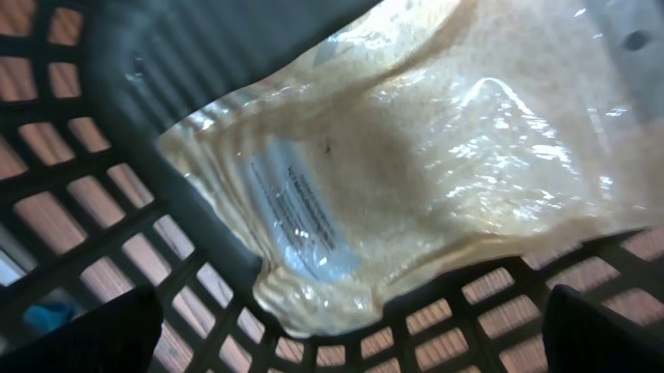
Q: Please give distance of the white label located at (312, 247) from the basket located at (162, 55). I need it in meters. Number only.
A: 0.131
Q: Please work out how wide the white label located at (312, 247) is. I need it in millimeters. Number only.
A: 32
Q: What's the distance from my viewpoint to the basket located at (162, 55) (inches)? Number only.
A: 7.1
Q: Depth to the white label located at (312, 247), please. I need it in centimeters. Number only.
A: 17.5
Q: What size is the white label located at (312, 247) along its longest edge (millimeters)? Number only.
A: 77
